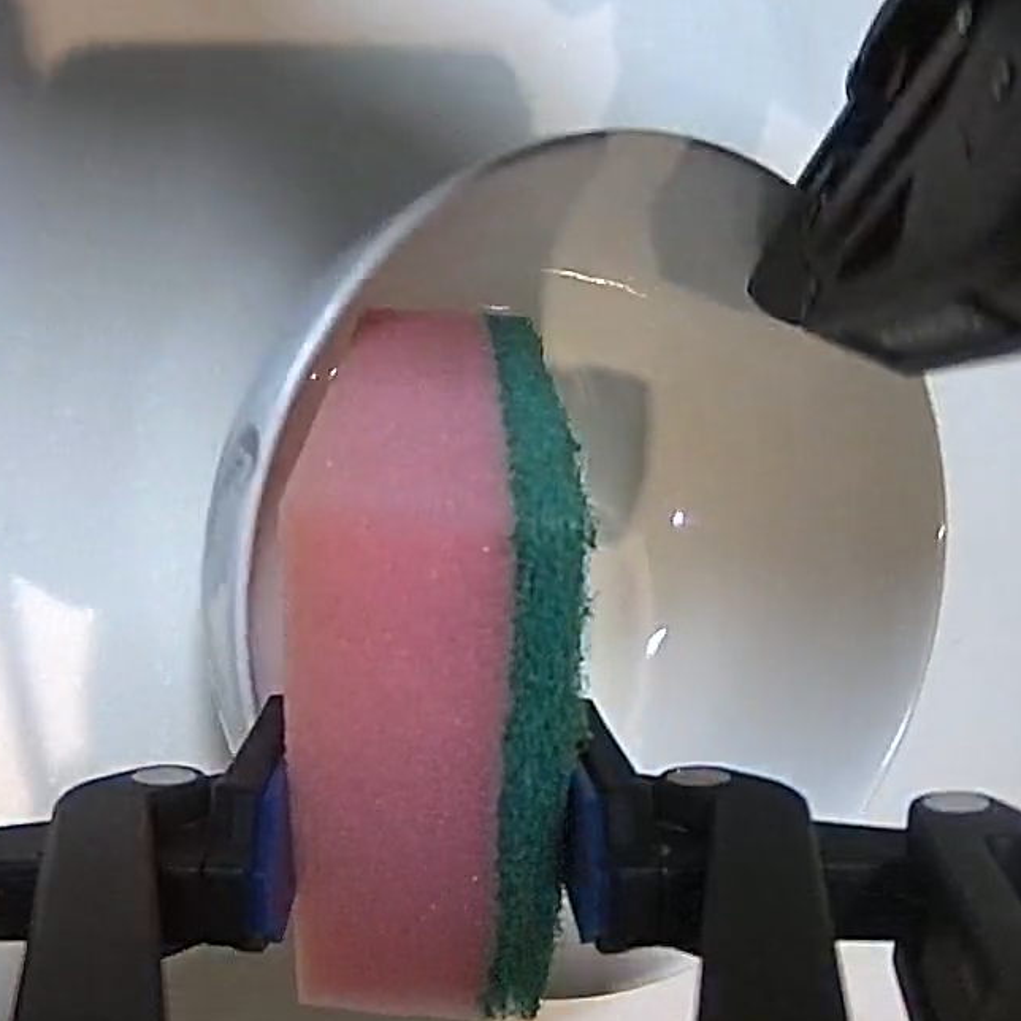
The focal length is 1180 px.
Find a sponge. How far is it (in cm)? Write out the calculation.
Pixel: (419, 671)
Endpoints: (286, 664), (582, 664)
Size in the image = 582 - 286 = 296 px
Actual size ≈ 2.9 cm
Distance = focal length · actual size / size in the image = 1180 · 2.9 / 296 = 11.6 cm
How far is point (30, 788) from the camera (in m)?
0.240
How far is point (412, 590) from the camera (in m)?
0.112
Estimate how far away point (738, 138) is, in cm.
31.4
